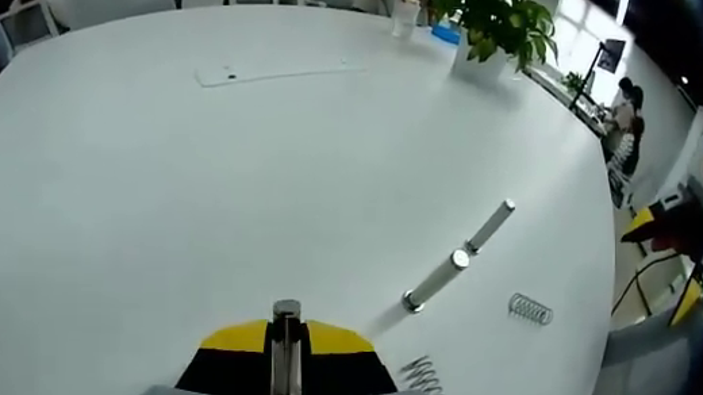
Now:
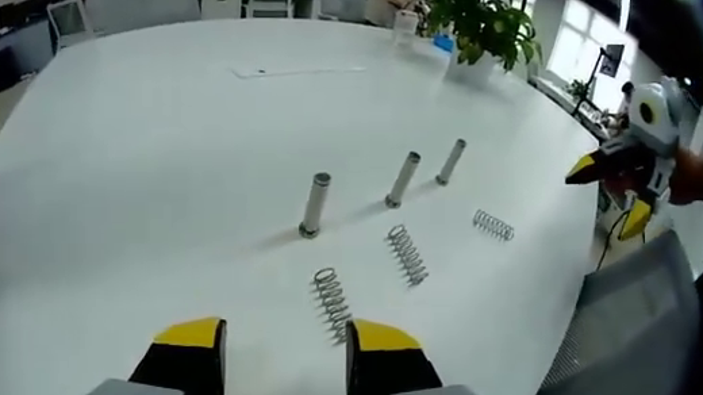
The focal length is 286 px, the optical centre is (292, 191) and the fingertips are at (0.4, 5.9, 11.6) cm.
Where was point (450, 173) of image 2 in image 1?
[485, 241]
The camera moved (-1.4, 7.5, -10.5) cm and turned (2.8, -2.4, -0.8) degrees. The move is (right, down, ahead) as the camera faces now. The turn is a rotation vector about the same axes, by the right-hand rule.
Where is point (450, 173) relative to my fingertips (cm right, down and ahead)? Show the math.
Match in image 1: (485, 241)
Lens distortion: too large to triangulate
Estimated depth ~ 29.7 cm
Right of the camera ~ 18.5 cm
Down from the camera ~ -2.1 cm
Offset = (right, down, depth) - fingertips = (18.5, -2.1, 29.7) - (0.4, 5.9, 11.6) = (18.1, -8.0, 18.1) cm
Between the fingers? no
